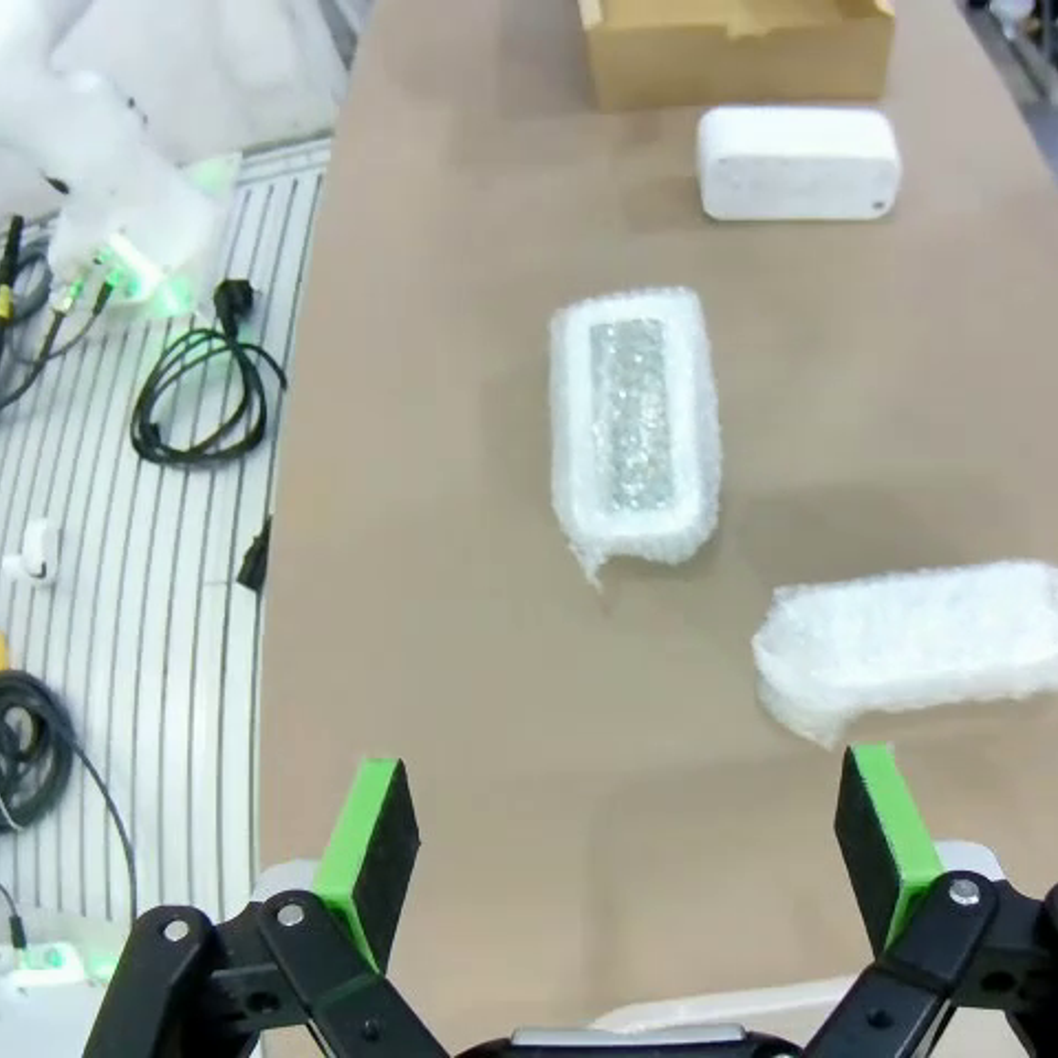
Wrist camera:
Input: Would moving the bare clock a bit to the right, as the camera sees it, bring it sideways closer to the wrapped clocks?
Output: no
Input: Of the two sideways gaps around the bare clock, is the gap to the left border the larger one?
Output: yes
